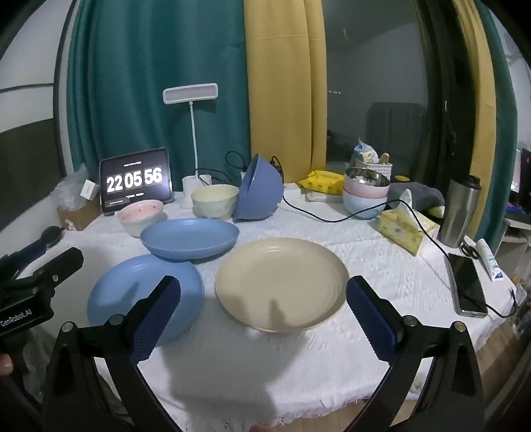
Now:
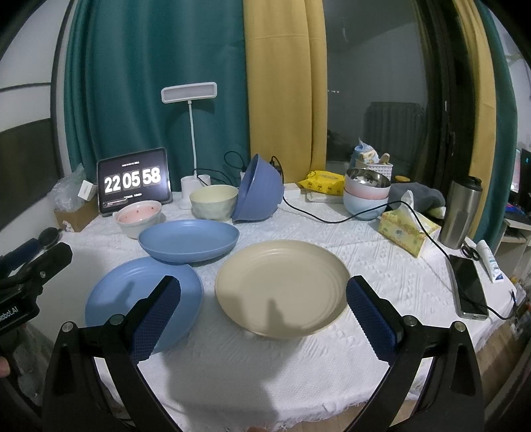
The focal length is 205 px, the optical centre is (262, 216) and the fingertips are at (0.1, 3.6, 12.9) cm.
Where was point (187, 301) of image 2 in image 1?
[188, 298]
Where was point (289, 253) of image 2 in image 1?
[289, 251]
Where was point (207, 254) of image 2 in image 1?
[208, 251]
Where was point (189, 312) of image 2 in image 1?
[190, 307]
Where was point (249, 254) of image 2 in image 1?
[249, 251]
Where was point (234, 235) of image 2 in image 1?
[235, 233]
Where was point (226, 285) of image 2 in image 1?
[227, 281]
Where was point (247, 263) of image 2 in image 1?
[247, 260]
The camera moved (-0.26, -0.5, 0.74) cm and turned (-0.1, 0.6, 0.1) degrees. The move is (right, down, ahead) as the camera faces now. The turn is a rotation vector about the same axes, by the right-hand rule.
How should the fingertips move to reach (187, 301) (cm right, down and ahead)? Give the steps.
In image 1: (188, 298)
Lens distortion: too large to triangulate
Depth by eye ≈ 25.4 cm
Right of the camera ≈ -10.5 cm
Down from the camera ≈ 11.8 cm
Offset = (right, down, depth) - fingertips = (-10.5, 11.8, 25.4) - (0.1, 3.6, 12.9) = (-10.6, 8.2, 12.5) cm
Between the fingers? no
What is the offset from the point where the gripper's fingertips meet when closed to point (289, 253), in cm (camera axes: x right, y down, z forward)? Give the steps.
In image 1: (289, 251)
Lens distortion: small
Without the rotation = (289, 251) rotated by (0.1, -0.6, -0.1) degrees = (287, 251)
Parallax in x = 287 - 289 = -2 px, too small to triangulate
Depth by eye ≈ 34.9 cm
Right of the camera = (x - centre x) × depth / focal length = (289 - 262) × 34.9 / 205 = 4.6 cm
Down from the camera = (y - centre y) × depth / focal length = (253 - 216) × 34.9 / 205 = 6.3 cm
Offset = (right, down, depth) - fingertips = (4.6, 6.3, 34.9) - (0.1, 3.6, 12.9) = (4.5, 2.7, 22.0) cm
Between the fingers? no
